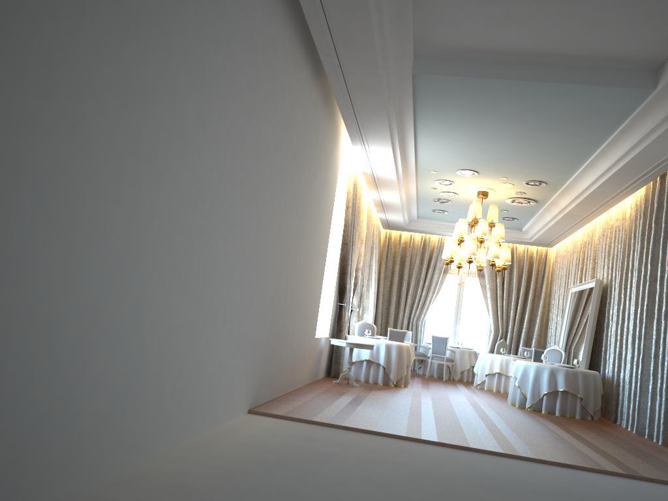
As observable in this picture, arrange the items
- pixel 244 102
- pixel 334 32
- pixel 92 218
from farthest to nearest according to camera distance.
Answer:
1. pixel 334 32
2. pixel 244 102
3. pixel 92 218

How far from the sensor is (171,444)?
434 centimetres

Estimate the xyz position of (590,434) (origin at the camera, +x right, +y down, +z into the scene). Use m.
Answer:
(3.62, 2.60, 8.15)

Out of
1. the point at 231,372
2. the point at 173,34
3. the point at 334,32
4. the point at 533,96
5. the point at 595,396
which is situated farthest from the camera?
the point at 595,396

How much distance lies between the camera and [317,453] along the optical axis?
15.9 feet

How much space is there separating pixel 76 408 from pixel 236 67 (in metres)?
2.93

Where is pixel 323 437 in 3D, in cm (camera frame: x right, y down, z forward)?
(-10, 179, 555)

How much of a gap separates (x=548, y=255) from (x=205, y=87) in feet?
48.0

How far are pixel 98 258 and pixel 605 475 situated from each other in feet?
16.8

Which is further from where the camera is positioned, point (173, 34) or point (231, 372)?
point (231, 372)

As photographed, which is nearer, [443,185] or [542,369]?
[542,369]

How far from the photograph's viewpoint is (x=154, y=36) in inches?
134

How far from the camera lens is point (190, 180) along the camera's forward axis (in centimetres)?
413

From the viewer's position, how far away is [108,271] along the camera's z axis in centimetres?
321

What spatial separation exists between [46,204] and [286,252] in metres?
4.51

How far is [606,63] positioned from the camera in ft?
22.7

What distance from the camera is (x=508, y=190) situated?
12.3 m

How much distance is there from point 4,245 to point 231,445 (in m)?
2.84

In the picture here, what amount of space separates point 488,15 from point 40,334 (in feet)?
18.1

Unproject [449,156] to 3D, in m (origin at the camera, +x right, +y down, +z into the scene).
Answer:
(2.10, -1.71, 10.51)

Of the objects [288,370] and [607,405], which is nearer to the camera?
[288,370]

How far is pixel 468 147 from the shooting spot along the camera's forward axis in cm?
988

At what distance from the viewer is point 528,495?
14.5ft
